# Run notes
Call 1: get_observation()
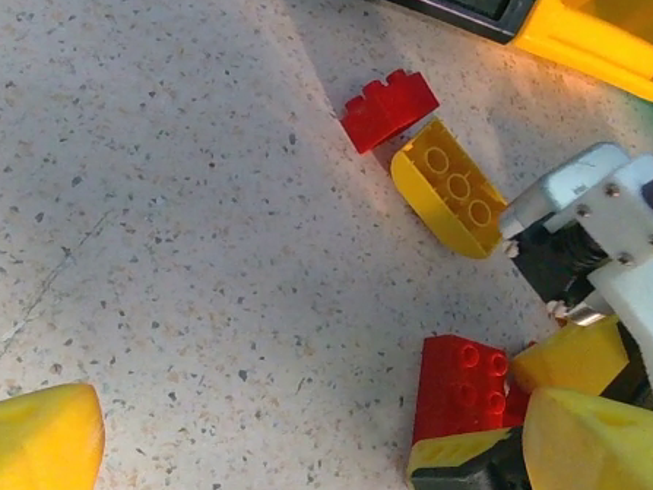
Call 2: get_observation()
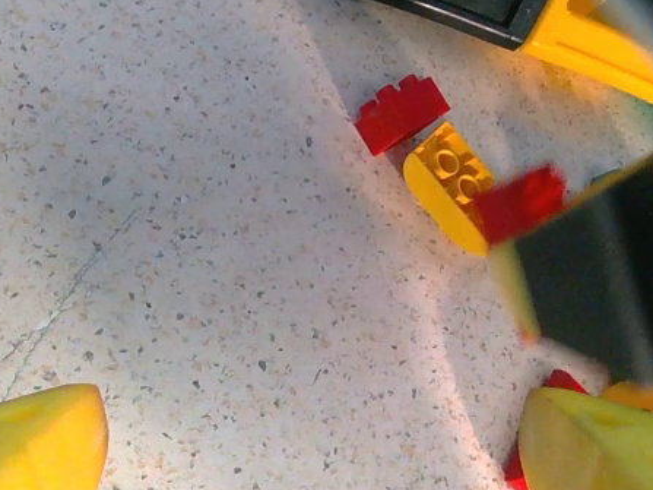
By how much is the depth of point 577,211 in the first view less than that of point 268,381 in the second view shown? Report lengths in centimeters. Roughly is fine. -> 8 cm.
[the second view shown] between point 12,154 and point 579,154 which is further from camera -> Point 579,154.
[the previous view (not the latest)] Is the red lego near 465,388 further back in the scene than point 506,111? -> No.
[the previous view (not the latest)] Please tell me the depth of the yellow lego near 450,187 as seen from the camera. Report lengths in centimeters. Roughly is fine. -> 27 cm.
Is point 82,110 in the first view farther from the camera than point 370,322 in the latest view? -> No.
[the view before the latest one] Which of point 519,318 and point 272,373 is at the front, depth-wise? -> Point 272,373.
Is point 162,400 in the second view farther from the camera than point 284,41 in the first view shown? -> No.
